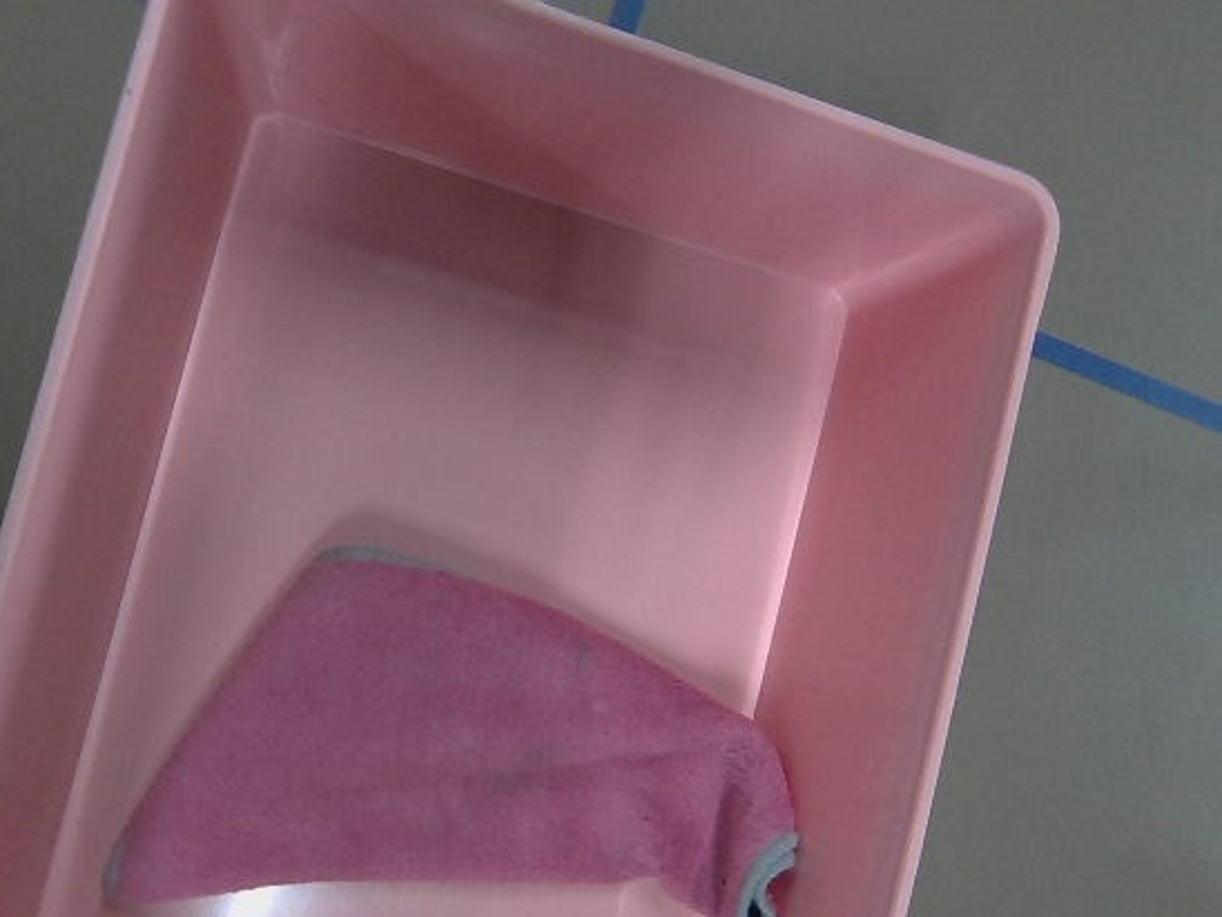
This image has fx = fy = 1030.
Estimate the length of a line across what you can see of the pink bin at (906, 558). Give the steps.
True span ≈ 24.5 cm
Edge pixels: (14, 495), (951, 708)
Span in pixels = √((951 − 14)² + (708 − 495)²) = 961 px
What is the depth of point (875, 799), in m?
0.299
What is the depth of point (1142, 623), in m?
0.410
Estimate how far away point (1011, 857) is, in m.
0.400
